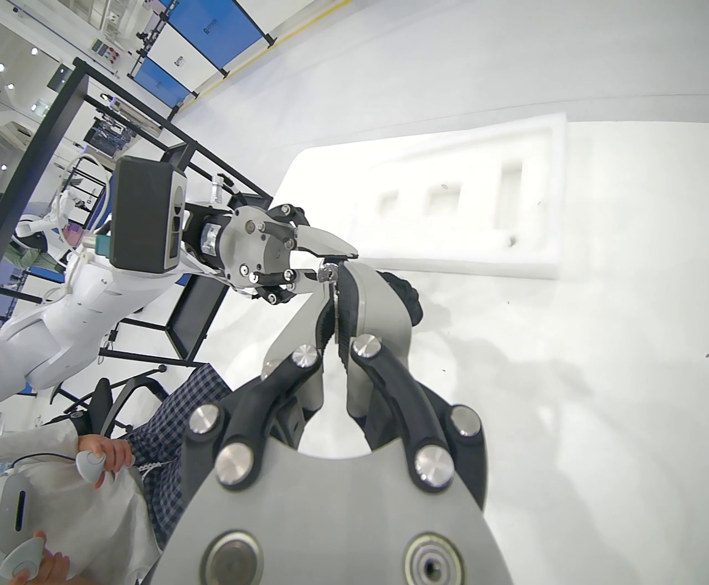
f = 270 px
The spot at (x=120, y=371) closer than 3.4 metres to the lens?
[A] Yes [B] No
[A] Yes
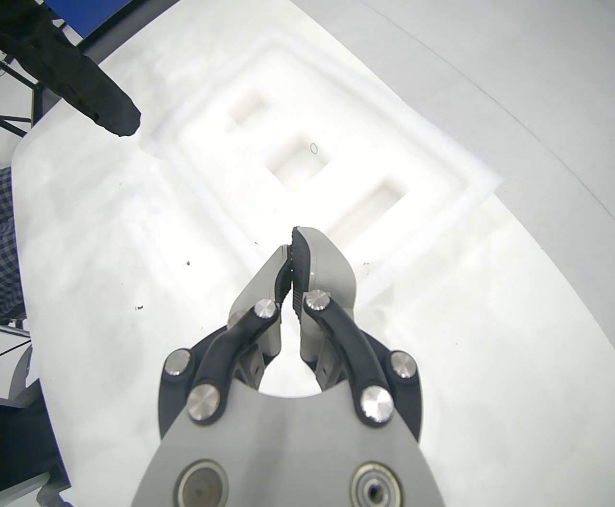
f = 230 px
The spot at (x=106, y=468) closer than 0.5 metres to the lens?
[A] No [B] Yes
[B] Yes
